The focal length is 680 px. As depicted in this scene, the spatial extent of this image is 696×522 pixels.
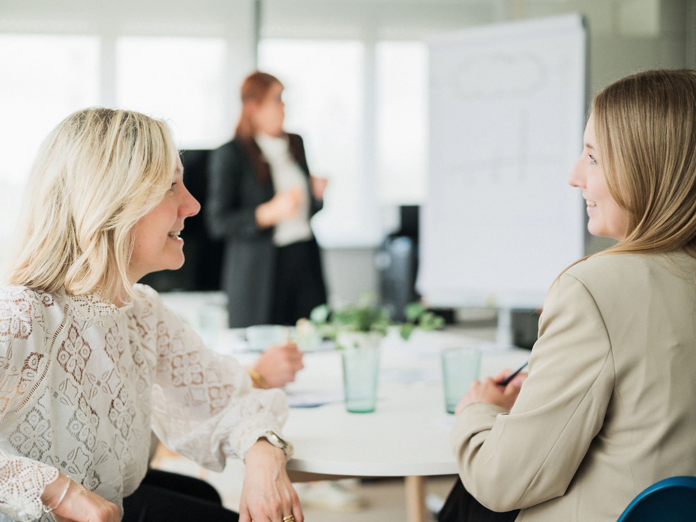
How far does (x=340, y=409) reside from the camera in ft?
4.48

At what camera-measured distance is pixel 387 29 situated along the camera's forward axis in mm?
5716

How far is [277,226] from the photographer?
2962 mm

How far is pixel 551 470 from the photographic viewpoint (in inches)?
34.2

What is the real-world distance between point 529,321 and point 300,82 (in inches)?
116

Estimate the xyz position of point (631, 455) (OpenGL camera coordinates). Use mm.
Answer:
(356, -244, -860)

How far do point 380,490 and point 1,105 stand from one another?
12.8ft

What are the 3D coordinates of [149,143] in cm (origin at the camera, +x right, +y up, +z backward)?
(-31, 18, -107)

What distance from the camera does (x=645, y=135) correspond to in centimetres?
91

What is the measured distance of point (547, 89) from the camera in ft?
9.20

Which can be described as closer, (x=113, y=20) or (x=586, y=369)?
(x=586, y=369)

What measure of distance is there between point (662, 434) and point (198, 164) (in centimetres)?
351

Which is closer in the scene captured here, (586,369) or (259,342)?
(586,369)

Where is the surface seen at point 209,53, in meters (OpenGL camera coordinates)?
(-1.08, 1.61, -5.30)

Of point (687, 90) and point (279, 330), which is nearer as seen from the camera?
point (687, 90)

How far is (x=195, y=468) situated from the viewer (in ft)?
9.79

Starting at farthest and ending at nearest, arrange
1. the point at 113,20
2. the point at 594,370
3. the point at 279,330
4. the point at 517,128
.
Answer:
the point at 113,20, the point at 517,128, the point at 279,330, the point at 594,370

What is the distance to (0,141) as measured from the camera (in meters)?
4.90

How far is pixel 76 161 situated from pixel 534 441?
76cm

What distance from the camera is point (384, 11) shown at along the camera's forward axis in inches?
224

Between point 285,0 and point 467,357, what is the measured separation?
4816 millimetres

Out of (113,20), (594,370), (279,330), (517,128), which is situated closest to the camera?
(594,370)

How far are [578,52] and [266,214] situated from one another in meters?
1.43
